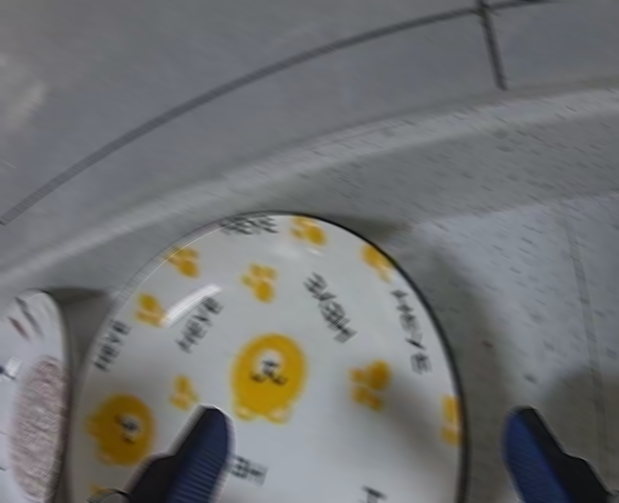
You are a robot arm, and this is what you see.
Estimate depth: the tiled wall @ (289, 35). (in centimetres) 16.3
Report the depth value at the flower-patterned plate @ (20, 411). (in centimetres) 29.5
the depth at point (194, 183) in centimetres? 23.7
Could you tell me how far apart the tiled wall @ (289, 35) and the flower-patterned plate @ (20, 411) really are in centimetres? 35.1
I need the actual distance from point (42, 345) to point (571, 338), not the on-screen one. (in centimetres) 37.7
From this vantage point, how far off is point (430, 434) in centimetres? 14.3
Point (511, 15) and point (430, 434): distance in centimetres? 16.3
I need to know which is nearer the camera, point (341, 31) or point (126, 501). point (126, 501)
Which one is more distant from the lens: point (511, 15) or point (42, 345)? point (42, 345)
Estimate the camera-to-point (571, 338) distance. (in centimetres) 14.3
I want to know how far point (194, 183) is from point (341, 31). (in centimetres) 11.9
